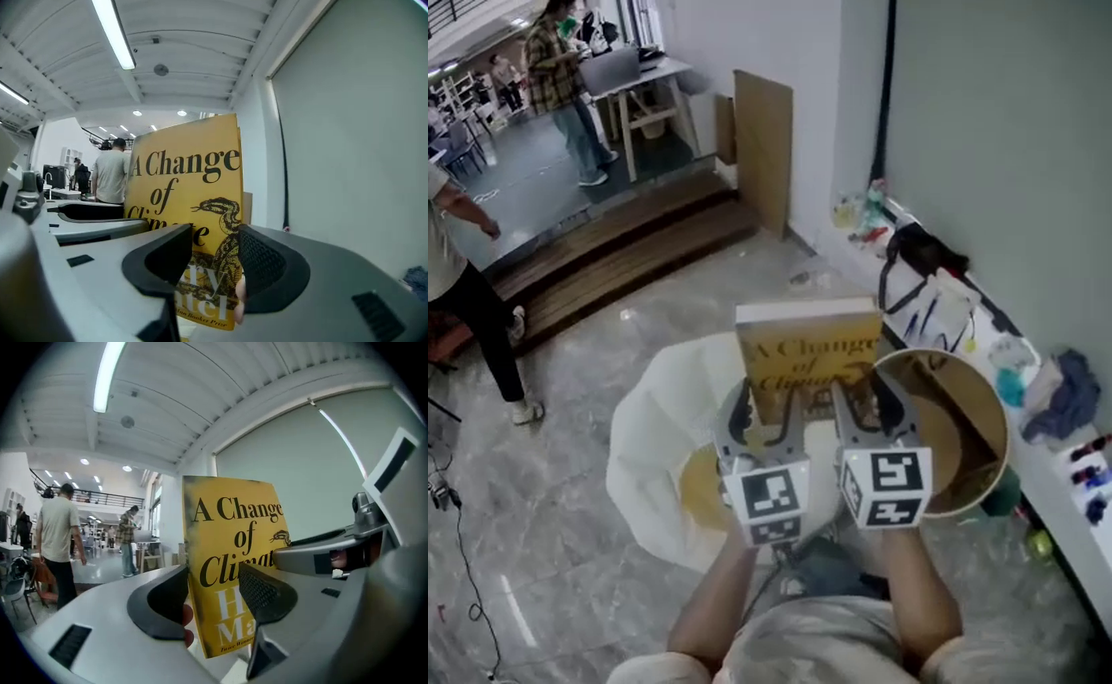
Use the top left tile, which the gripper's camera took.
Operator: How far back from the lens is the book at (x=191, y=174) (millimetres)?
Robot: 114
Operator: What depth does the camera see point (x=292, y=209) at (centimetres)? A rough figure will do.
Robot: 111
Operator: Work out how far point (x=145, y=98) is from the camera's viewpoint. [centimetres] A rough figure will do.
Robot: 198
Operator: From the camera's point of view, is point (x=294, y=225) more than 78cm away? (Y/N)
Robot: Y
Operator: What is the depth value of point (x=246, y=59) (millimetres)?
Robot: 1280
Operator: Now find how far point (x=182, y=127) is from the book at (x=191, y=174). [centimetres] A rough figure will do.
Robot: 5
